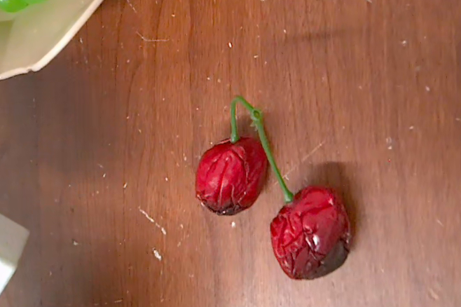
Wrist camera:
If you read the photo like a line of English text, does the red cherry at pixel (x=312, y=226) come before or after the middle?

After.

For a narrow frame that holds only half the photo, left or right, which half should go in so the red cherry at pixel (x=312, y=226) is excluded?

Left.

